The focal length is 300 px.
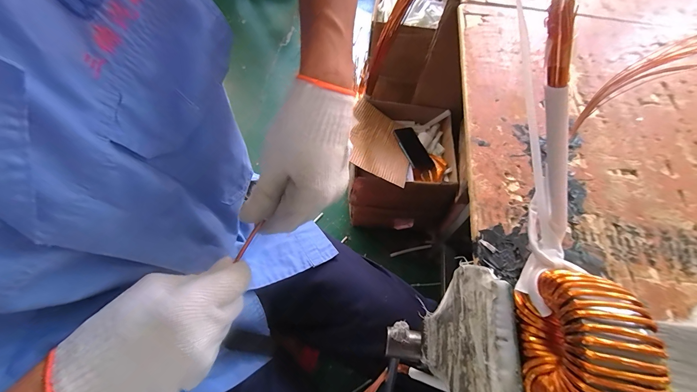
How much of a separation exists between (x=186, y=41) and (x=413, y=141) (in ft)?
2.790

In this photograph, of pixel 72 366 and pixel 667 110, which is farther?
pixel 667 110

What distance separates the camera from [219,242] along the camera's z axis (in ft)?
1.070

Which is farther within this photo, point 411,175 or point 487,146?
point 411,175

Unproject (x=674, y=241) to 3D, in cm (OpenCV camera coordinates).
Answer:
(39.1, 5.5, 36.5)

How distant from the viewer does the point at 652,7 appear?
2.006ft

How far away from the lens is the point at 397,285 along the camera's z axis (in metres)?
0.457

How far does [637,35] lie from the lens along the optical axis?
56.3 centimetres

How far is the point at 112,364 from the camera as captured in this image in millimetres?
203

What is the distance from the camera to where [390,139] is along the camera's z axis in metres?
1.005

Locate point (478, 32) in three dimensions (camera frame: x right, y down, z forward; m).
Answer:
(0.235, -0.297, 0.552)

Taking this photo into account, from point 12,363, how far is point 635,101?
30.65 inches

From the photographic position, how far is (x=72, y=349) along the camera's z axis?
20.9 centimetres

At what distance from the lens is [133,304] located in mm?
217

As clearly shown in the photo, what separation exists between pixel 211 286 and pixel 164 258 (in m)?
0.078

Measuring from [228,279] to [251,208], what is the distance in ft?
0.209

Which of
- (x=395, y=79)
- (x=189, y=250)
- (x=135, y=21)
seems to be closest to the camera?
(x=135, y=21)

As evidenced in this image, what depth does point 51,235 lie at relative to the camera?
19.0cm

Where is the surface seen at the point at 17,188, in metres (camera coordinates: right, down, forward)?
(-0.175, -0.004, 0.161)

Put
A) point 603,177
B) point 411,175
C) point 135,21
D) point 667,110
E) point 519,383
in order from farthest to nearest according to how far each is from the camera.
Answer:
point 411,175 > point 667,110 > point 603,177 > point 135,21 > point 519,383

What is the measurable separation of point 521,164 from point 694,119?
0.299 metres

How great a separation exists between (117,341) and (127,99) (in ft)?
0.554

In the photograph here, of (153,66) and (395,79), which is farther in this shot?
(395,79)
